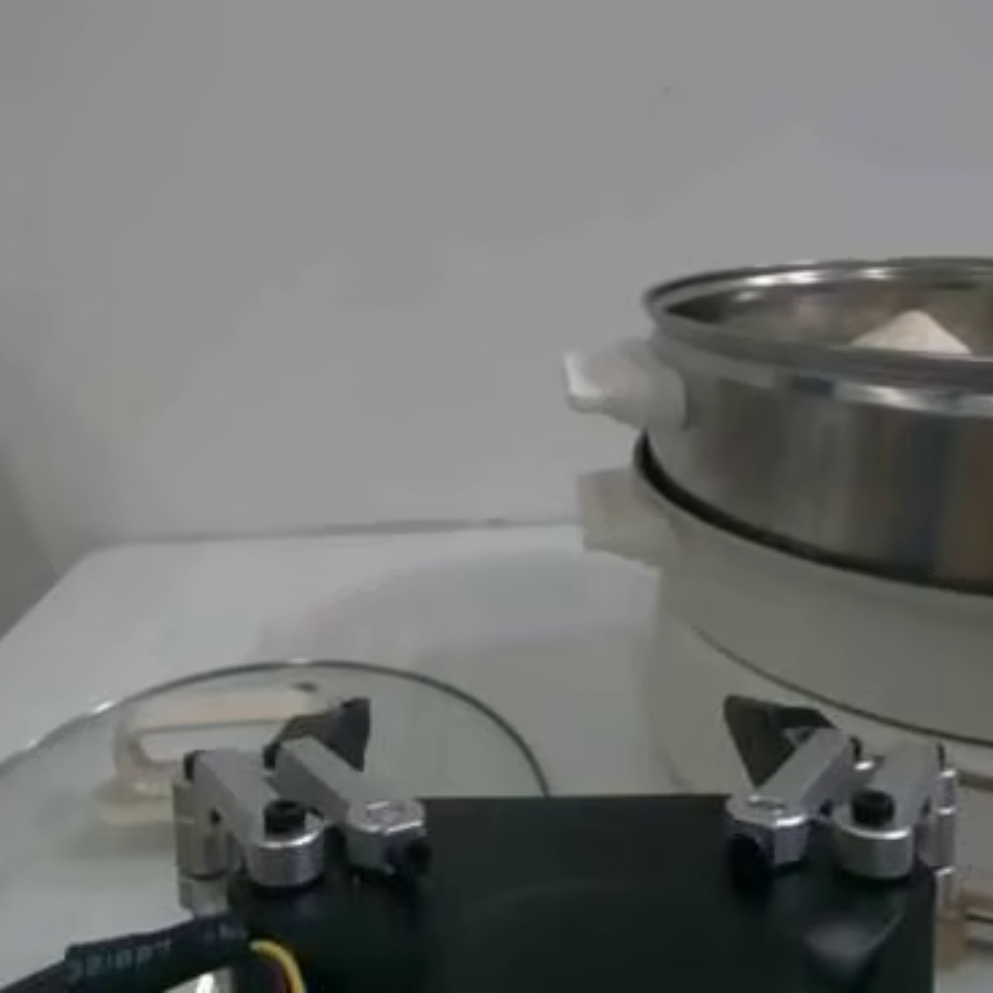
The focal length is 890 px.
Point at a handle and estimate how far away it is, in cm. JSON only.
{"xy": [619, 384], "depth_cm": 34.8}
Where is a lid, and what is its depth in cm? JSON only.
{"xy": [39, 870], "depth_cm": 37.8}
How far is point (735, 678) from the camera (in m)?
0.351
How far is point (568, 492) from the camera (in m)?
0.720
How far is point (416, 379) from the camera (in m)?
0.687
